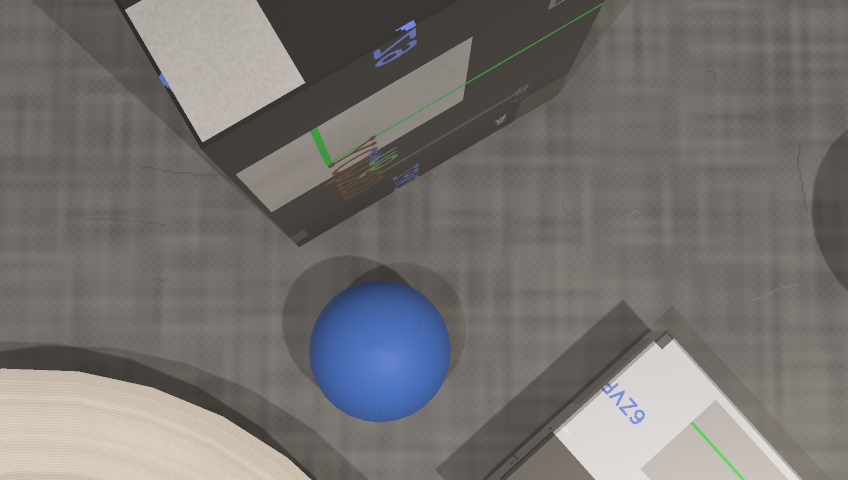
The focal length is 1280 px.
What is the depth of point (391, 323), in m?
0.34
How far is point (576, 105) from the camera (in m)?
0.39
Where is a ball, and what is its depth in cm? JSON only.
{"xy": [379, 351], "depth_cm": 34.0}
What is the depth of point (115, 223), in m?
0.38
